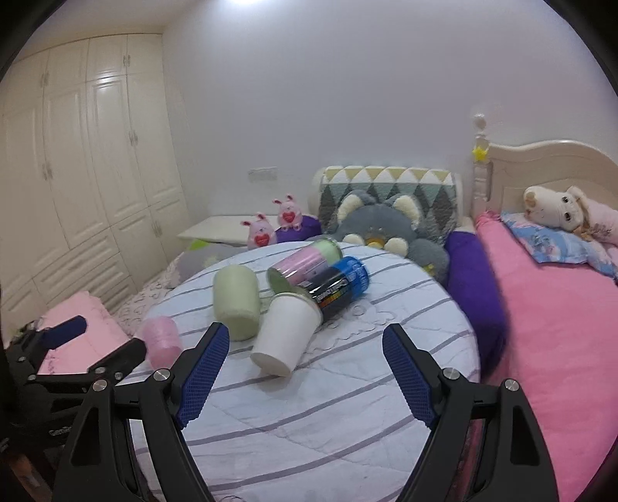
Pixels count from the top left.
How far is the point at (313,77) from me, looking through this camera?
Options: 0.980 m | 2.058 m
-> 0.980 m
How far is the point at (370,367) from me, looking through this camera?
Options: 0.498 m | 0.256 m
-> 0.256 m
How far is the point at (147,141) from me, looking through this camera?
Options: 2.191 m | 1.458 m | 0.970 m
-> 1.458 m
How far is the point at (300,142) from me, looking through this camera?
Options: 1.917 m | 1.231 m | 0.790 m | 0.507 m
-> 1.231 m
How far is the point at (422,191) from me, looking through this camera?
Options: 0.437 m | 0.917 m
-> 0.917 m
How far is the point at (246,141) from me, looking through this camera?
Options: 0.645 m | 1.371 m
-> 1.371 m
